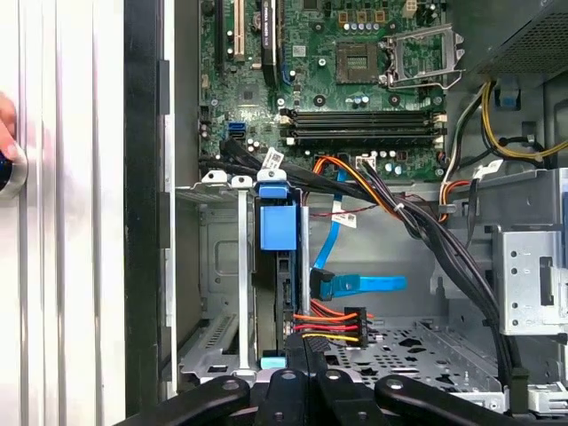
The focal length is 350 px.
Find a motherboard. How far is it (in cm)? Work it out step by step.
Location: (296, 71)
Endpoints: (201, 90), (443, 90)
Apparent size = 443 - 201 = 242 px
True size ≈ 24.1 cm
Distance = focal length * true size / apparent size = 350 * 24.1 / 242 = 34.9 cm
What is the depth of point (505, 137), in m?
0.36
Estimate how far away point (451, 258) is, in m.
0.25
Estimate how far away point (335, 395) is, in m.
0.11
